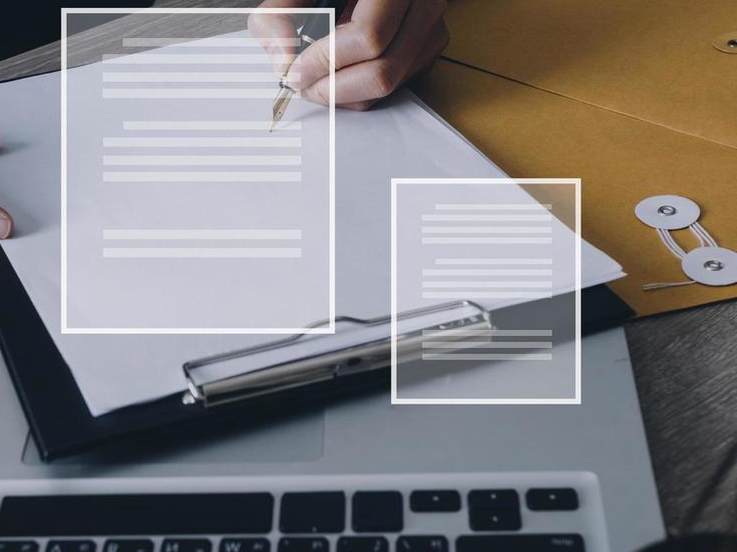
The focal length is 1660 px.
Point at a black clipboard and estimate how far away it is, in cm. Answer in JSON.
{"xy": [172, 410], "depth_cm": 58.6}
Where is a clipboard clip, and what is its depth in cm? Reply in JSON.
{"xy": [318, 356], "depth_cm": 59.3}
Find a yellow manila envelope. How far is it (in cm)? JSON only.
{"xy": [704, 171], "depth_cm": 70.0}
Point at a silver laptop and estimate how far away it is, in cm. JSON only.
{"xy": [146, 545], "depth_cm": 54.8}
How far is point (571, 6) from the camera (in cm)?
84.2
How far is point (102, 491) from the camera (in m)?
0.57
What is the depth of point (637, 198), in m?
0.69
